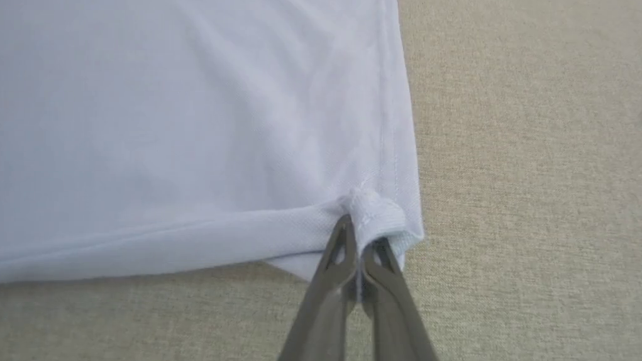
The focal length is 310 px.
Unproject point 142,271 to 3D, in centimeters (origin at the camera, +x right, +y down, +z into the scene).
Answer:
(-8.1, 4.1, 14.5)

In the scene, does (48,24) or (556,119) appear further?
(48,24)

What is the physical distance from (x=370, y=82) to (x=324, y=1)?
107mm

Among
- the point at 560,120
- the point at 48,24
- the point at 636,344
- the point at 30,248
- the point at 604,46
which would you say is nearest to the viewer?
the point at 636,344

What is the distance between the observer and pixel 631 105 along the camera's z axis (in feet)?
0.618

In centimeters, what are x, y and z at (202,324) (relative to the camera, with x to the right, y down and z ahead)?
(-5.0, 6.1, 13.3)

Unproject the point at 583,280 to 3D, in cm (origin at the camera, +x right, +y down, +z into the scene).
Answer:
(12.3, 4.7, 13.3)

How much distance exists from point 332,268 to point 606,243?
15.2 centimetres

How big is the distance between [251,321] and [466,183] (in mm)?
125

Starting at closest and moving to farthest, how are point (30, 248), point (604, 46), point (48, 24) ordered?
point (30, 248), point (604, 46), point (48, 24)

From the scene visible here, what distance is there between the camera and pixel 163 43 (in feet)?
0.769

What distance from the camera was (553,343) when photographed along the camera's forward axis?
12.0 centimetres

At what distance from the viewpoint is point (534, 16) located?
0.250 metres

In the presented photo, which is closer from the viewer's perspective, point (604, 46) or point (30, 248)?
point (30, 248)

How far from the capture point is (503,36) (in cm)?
23.0

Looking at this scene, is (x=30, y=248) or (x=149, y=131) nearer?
(x=30, y=248)

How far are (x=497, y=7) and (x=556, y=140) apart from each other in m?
0.150

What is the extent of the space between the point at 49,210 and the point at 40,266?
3.3 centimetres

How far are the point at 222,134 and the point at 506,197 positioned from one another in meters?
0.159

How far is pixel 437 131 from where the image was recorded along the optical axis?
179 mm

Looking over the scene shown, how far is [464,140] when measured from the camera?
175 mm

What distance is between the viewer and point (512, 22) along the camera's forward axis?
0.242m

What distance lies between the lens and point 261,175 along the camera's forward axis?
0.165m
